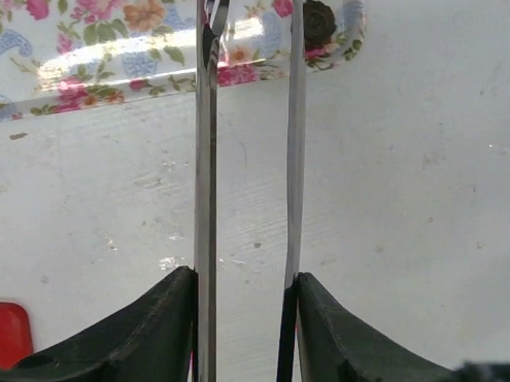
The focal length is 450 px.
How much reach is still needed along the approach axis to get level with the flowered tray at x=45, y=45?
About 189 mm
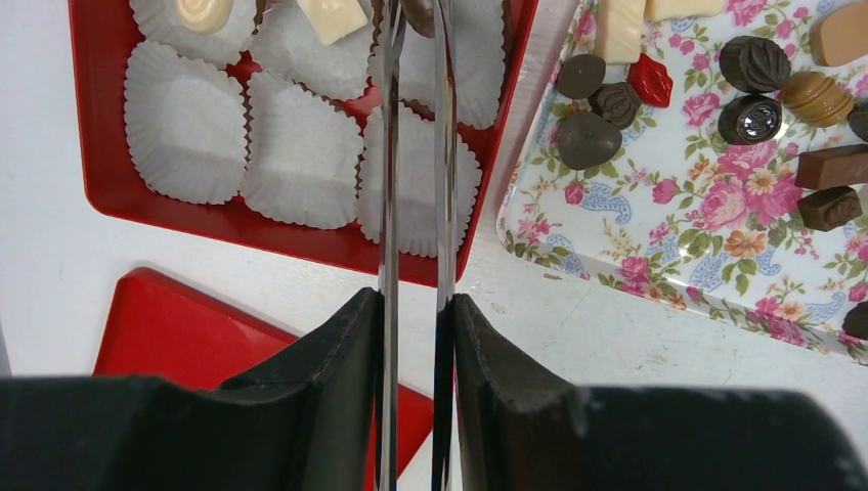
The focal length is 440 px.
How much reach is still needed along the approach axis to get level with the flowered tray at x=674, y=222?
About 109 mm
